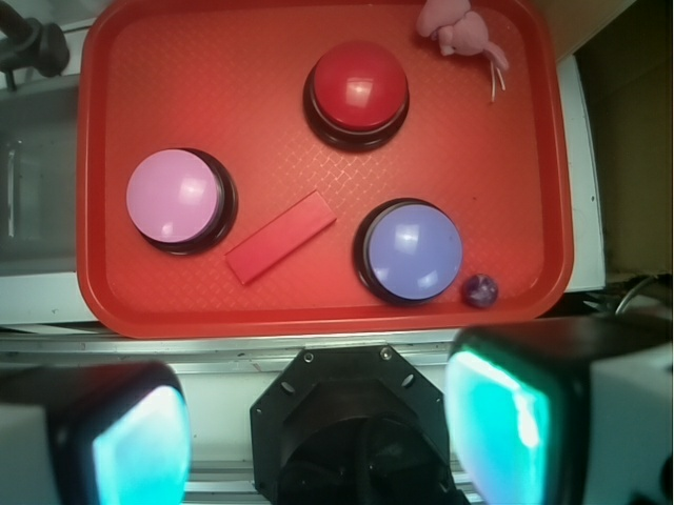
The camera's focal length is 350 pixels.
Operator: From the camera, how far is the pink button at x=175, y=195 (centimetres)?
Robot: 25.4 cm.
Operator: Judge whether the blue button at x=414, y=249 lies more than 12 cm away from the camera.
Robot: Yes.
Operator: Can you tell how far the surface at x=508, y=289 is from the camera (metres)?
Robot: 0.290 m.
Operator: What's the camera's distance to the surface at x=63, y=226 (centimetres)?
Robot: 34.6 cm.
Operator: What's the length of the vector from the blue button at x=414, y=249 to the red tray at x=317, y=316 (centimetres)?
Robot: 9.2 cm.
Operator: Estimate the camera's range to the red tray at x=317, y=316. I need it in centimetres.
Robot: 28.0 cm.
